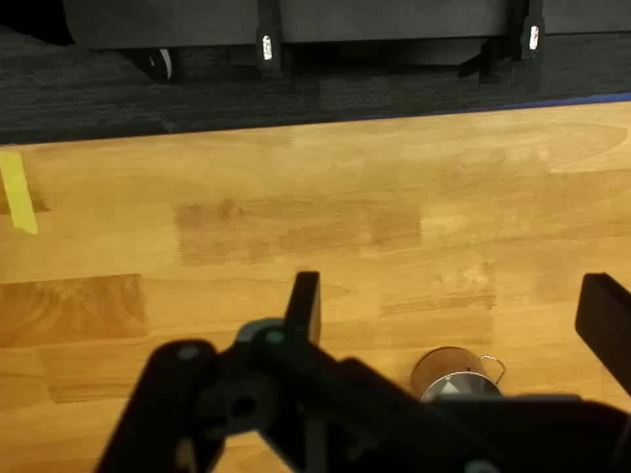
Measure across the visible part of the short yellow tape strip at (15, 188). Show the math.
Real size: about 8.8 cm
Edge pixels: (7, 151), (26, 231)
Apparent size = sqrt((26 - 7)^2 + (231 - 151)^2) = 82 px
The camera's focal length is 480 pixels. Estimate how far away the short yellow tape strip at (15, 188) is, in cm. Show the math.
Depth = focal length * real size / apparent size = 480 * 8.8 / 82 = 51.5 cm
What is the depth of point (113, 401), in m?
0.581
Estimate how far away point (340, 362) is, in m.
0.098
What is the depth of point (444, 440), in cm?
7.4
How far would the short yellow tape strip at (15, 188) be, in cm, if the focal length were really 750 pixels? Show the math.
Depth = focal length * real size / apparent size = 750 * 8.8 / 82 = 80.5 cm
